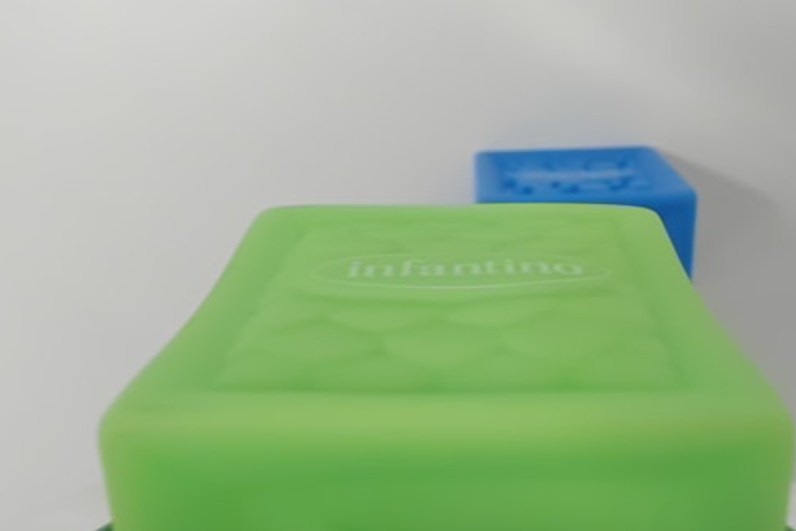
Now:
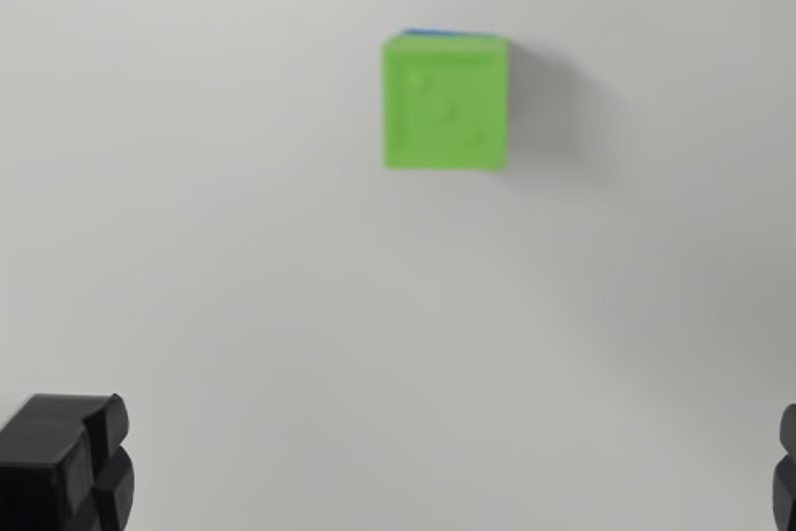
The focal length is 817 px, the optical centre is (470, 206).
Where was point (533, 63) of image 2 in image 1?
[716, 183]
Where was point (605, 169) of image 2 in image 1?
out of view
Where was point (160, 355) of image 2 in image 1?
out of view
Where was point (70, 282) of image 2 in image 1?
out of view
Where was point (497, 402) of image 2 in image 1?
out of view
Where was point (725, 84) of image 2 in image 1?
out of view
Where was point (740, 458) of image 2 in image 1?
out of view
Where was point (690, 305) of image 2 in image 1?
out of view
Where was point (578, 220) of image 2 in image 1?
out of view
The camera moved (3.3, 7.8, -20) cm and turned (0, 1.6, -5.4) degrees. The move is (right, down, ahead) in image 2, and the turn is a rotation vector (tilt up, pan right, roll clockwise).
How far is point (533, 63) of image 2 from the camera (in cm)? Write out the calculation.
In image 1: (716, 183)
Lens distortion: small
Corrected for the turn = (716, 183) rotated by (0, -1.6, 5.4) degrees = (692, 205)
Shift in x = 692 − 533 = 159 px
Pixels from centre = 692 − 470 = 222 px
Depth = (focal length × move right − pixels from centre × move ahead) ÷ shift = (817 × 3.3 − 222 × (-20)) ÷ 159 = (2696.1 − (-4440)) ÷ 159 = 7136.1 ÷ 159 = 44.9 cm
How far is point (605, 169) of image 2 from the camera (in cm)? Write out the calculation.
In image 1: out of view, so can't triangulate
Estimated depth ≈ 46.6 cm
